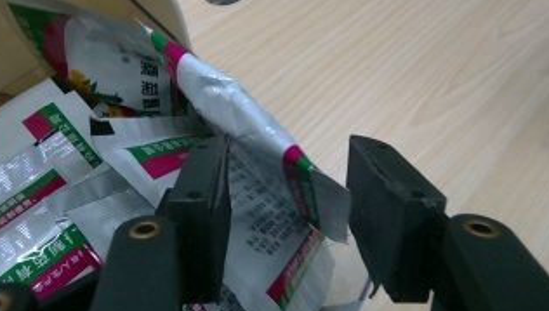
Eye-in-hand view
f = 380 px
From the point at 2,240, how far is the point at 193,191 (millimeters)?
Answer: The distance is about 75 mm.
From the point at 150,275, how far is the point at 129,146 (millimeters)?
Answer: The distance is about 67 mm.
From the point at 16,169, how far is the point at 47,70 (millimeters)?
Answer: The distance is about 60 mm.
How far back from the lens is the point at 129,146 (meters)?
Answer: Roughly 0.116 m.
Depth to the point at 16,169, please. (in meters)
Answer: Around 0.126 m.
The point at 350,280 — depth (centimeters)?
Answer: 24.8 cm from the camera.
